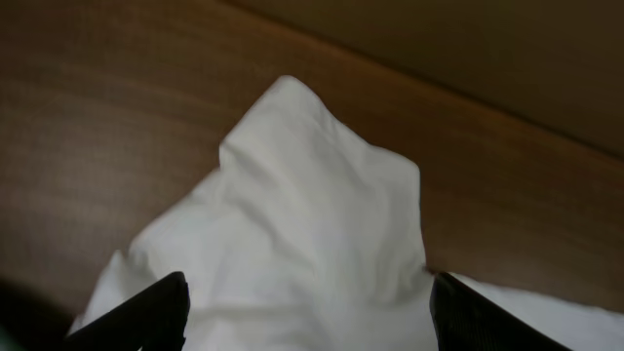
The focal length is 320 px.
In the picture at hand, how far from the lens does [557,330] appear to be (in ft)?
0.904

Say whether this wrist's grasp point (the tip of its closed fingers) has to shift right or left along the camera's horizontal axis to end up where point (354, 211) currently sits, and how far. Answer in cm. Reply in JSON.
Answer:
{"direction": "right", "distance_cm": 3.5}

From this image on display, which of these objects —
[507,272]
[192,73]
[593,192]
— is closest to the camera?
[192,73]

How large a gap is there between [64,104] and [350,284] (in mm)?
249

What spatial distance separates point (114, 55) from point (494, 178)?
342 mm

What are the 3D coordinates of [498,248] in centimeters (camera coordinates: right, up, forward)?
(16.6, -6.4, 28.0)

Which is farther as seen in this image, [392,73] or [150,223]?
[392,73]

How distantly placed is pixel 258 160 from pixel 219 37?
11.1 centimetres

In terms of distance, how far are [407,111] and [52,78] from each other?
0.931 ft

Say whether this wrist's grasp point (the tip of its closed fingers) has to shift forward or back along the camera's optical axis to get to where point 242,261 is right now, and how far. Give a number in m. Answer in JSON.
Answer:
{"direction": "forward", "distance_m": 0.135}

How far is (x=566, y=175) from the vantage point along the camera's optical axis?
31.5cm

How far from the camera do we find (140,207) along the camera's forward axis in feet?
0.732

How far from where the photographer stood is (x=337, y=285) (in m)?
0.242

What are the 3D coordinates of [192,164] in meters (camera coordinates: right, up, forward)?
(-0.090, 0.009, 0.237)

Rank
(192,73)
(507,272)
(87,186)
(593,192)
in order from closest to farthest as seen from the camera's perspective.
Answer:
(87,186), (192,73), (507,272), (593,192)

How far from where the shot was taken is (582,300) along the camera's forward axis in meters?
0.288

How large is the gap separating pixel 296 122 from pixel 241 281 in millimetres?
131

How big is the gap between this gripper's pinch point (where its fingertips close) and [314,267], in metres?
0.150

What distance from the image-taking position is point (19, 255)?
0.201 m

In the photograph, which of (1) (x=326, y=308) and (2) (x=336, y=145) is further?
(2) (x=336, y=145)

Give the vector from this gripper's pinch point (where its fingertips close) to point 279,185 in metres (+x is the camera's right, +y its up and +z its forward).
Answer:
(-0.025, 0.026, 0.154)

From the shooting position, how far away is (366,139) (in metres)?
0.274

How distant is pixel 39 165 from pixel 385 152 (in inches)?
10.16

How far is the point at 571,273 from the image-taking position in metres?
0.292

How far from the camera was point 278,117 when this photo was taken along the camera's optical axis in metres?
0.260

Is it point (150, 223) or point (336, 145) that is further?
point (336, 145)

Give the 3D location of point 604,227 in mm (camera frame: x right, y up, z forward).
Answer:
(291, -51, 311)
